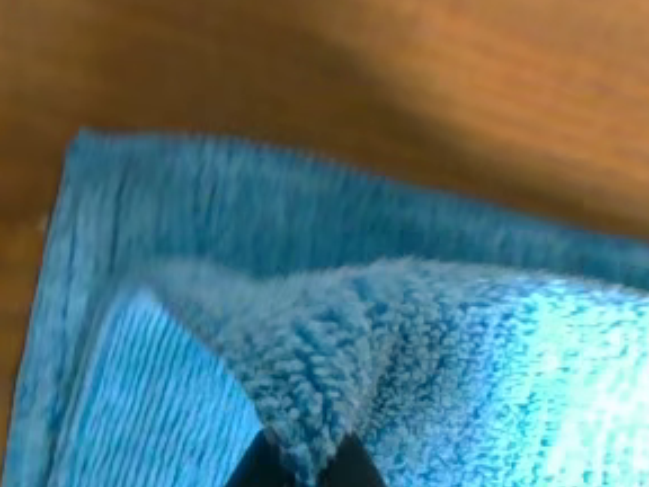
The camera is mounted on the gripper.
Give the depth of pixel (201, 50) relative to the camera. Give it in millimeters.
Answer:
157 mm
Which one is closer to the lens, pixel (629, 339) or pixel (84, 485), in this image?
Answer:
Pixel (84, 485)
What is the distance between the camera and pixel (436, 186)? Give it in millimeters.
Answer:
187 mm
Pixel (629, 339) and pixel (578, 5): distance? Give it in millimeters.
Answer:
96 mm
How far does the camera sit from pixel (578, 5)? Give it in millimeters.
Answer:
209 mm
